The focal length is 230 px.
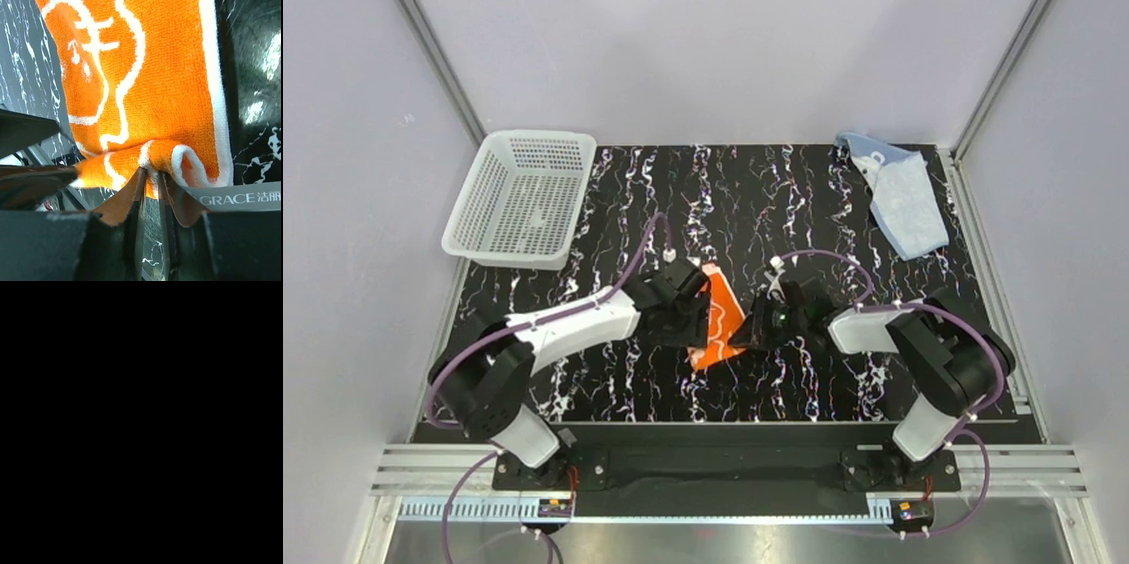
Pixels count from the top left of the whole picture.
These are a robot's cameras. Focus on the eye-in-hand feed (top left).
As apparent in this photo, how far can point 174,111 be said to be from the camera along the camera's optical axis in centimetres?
12.0

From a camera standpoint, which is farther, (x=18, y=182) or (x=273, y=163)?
(x=18, y=182)

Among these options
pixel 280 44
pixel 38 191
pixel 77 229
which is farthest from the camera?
pixel 38 191

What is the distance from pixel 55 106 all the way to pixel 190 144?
0.23 metres

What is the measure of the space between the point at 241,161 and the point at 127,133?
0.232ft

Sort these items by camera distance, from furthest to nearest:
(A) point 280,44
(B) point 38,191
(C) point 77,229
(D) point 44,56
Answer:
(D) point 44,56
(B) point 38,191
(A) point 280,44
(C) point 77,229

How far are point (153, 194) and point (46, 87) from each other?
23.1 cm

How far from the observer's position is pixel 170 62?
0.370 ft

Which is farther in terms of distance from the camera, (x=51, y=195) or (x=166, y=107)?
(x=51, y=195)

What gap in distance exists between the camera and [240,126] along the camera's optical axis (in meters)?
0.11

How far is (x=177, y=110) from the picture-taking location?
11.8cm

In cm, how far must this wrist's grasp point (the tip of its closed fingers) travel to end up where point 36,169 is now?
7.4

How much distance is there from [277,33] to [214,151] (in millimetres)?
57

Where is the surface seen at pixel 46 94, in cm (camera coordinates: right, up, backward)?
(-12.6, 6.2, -31.5)

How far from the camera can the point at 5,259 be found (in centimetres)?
3.1

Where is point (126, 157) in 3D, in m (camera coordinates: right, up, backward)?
(-0.009, -0.011, -0.147)

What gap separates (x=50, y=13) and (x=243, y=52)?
0.14 metres

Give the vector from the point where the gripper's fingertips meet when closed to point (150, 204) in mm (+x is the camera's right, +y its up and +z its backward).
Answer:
(1, -32, -42)

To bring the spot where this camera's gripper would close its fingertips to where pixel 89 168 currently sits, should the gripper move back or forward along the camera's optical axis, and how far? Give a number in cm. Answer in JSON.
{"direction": "forward", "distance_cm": 2.3}

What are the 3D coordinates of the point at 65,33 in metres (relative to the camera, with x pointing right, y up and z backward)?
(-0.055, 0.079, -0.171)

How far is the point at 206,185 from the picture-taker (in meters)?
0.12

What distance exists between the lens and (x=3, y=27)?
1.239ft

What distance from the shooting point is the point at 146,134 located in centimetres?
13.8

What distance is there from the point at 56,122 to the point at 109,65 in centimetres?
8.8

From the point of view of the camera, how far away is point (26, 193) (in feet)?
0.49

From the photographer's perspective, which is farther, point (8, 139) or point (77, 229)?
point (8, 139)

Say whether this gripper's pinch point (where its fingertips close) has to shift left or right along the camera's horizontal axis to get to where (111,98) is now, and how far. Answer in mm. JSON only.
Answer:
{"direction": "left", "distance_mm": 26}
